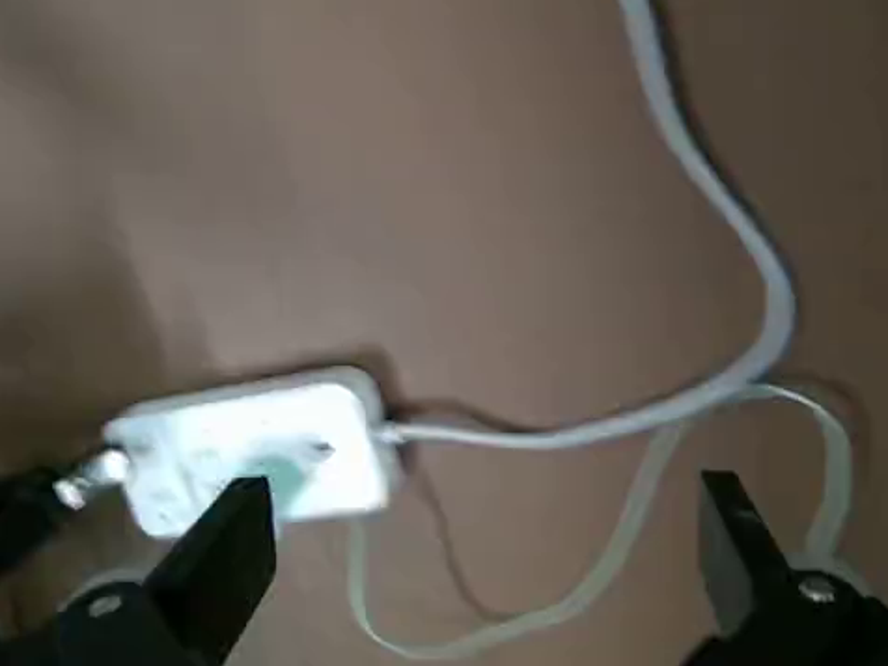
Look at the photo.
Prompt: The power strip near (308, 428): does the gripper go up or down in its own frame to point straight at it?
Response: Down.

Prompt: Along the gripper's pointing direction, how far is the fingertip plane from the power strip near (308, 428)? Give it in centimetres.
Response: Around 28 centimetres.

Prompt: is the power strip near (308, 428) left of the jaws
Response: Yes.

